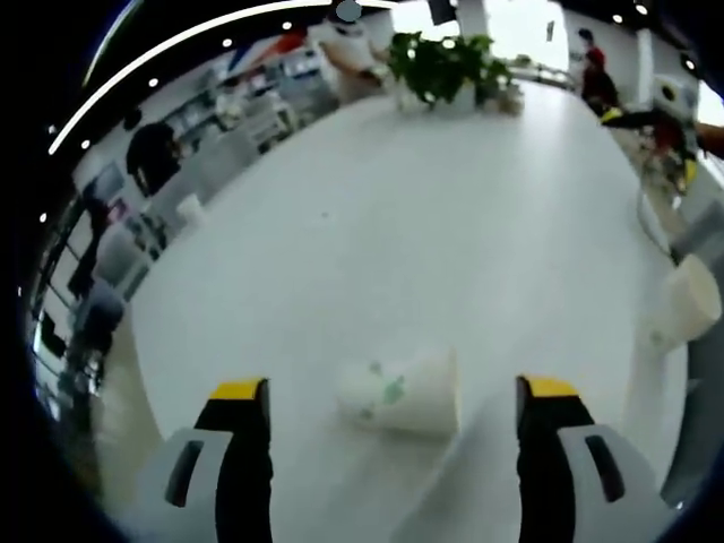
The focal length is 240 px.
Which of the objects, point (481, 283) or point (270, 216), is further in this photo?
point (270, 216)

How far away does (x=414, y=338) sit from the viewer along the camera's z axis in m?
0.243

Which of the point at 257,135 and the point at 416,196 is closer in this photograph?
the point at 416,196

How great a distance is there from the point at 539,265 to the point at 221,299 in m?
0.489

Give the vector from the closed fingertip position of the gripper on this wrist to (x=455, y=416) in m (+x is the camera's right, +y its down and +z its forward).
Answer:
(0.046, 0.038, 0.007)

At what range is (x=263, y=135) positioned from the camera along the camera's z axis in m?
2.194

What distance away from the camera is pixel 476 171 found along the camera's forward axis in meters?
0.401

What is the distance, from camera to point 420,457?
17.1 centimetres

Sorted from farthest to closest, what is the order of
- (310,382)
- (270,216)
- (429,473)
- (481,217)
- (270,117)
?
(270,117), (270,216), (481,217), (310,382), (429,473)

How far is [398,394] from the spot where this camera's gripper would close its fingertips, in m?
0.033

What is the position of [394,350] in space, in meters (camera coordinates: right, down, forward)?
(0.007, 0.074, 0.240)

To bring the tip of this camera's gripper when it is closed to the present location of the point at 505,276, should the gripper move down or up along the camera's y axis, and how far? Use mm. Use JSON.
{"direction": "up", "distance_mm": 53}

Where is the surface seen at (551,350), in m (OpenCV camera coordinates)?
(0.169, 0.074, 0.198)

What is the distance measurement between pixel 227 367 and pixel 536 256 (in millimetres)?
441

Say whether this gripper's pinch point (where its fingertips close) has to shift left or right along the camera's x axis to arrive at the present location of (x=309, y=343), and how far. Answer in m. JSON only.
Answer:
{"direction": "left", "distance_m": 0.088}

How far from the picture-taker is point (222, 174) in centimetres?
69.6

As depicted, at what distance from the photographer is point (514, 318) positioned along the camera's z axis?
230 mm

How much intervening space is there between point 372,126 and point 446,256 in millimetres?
625

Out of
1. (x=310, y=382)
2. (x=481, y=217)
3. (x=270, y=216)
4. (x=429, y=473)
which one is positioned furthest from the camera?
(x=270, y=216)

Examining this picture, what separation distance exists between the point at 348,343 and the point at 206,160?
903 millimetres

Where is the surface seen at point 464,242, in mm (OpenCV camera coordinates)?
(102, -48, 305)

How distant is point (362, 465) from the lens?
0.174 metres

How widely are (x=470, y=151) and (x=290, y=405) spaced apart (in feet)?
1.850

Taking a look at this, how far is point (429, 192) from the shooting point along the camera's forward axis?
0.384m

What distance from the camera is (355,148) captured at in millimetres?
574

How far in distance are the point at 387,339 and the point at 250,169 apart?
86.0cm
